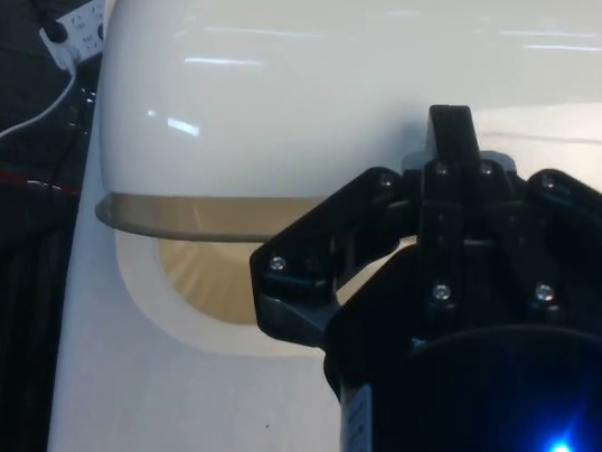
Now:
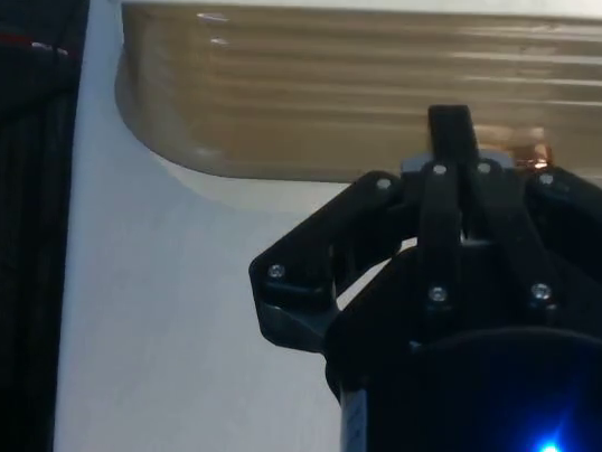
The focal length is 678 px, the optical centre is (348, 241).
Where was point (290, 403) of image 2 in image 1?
out of view
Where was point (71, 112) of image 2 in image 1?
[63, 246]
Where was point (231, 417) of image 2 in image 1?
out of view
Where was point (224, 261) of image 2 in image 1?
[206, 396]
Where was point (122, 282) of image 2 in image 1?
[106, 420]
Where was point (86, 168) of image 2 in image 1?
[76, 311]
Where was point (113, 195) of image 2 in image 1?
[101, 336]
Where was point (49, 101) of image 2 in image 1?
[43, 237]
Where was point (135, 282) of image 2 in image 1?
[119, 420]
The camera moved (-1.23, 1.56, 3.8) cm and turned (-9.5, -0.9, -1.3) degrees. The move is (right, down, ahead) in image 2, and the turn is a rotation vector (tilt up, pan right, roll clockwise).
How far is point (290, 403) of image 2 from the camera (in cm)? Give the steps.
In image 1: out of view, so can't triangulate
Depth: about 61.4 cm
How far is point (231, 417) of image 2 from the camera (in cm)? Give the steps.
In image 1: out of view, so can't triangulate
Depth: about 61.9 cm
